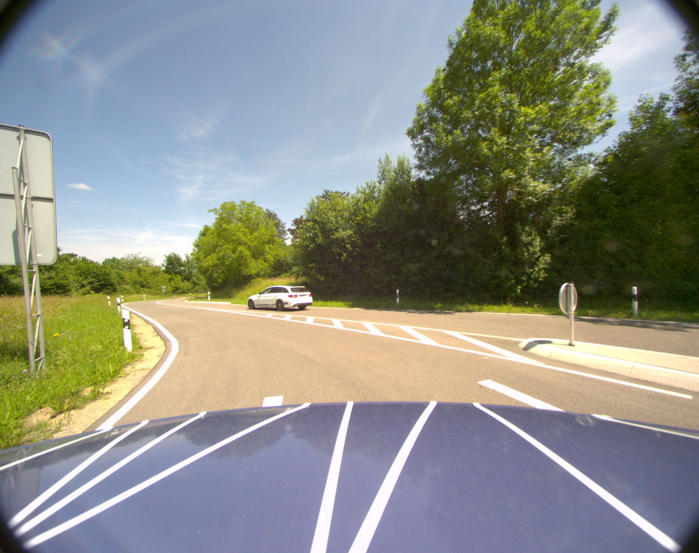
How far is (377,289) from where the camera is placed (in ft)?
57.2

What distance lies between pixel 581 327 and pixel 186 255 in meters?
82.8

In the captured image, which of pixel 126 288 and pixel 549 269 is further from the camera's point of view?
pixel 126 288

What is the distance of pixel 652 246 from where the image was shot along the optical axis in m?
9.67

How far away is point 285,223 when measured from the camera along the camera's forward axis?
5535cm

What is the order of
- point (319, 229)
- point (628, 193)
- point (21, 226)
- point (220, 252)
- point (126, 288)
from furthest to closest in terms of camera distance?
point (126, 288), point (220, 252), point (319, 229), point (628, 193), point (21, 226)

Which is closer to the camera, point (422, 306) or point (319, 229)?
point (422, 306)

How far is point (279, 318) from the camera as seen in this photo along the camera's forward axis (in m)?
11.6

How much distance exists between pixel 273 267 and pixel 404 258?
116 feet

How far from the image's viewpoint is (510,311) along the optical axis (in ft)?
35.1

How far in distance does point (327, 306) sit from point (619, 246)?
14589mm

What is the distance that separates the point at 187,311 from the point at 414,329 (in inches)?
619

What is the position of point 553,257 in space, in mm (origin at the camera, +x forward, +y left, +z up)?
(12187, -10042, 1059)

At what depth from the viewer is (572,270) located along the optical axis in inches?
450

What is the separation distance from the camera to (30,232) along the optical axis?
4.54m

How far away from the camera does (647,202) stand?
32.1 feet

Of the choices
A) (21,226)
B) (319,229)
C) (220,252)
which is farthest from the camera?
(220,252)

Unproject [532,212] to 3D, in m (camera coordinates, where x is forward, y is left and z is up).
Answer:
(12.68, -9.38, 3.44)

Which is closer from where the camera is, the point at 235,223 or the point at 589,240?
the point at 589,240

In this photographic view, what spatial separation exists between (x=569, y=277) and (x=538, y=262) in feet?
4.69

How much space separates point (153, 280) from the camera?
57055mm

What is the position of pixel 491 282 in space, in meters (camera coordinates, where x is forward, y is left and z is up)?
(13.84, -7.91, -0.21)

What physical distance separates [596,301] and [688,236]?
3.53 metres
